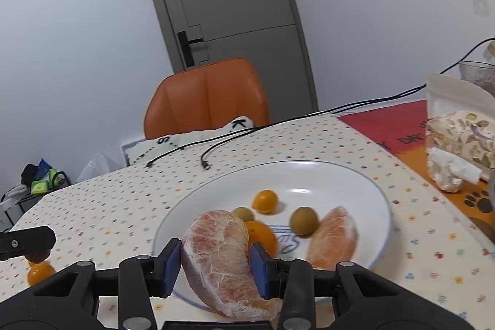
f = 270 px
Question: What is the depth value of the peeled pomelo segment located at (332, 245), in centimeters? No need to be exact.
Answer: 19 cm

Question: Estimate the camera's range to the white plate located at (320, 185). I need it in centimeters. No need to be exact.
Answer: 27 cm

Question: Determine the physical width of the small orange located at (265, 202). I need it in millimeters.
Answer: 25 mm

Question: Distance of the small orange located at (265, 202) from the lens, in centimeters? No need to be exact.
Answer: 27 cm

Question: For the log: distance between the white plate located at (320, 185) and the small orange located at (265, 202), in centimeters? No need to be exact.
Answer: 6 cm

